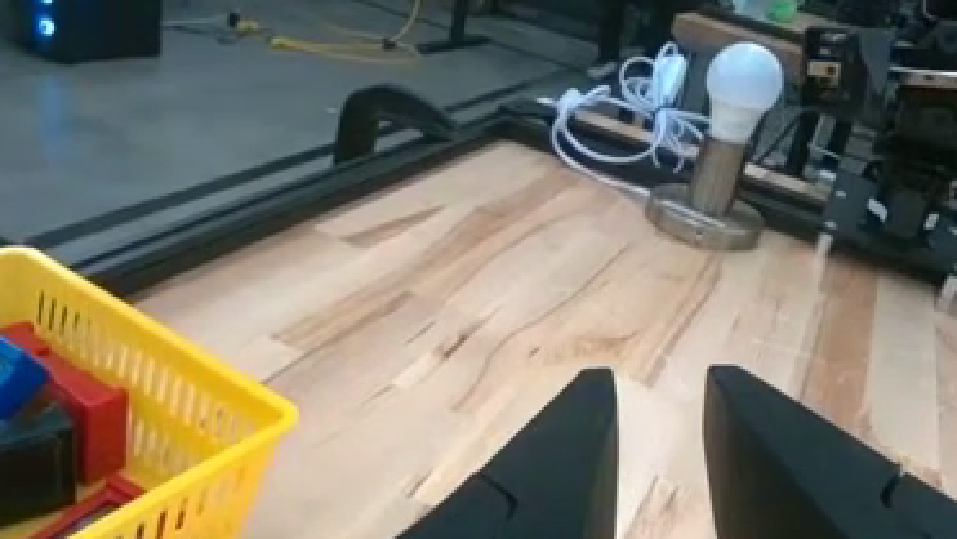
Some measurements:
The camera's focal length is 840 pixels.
Work out how far left or right the yellow slotted plastic tray at (212, 421) is from the claw. Roughly is fine. Say it as you would aloud. Fourteen centimetres to the left.
how far forward must the claw go to be level with the yellow slotted plastic tray at (212, 421)
Roughly is fine. Say it as you would aloud. Sixteen centimetres.
What vertical correction in the tool frame aligns the tool tip with the yellow slotted plastic tray at (212, 421)? Roughly is fine. Say it as you would aloud. Ten centimetres down.
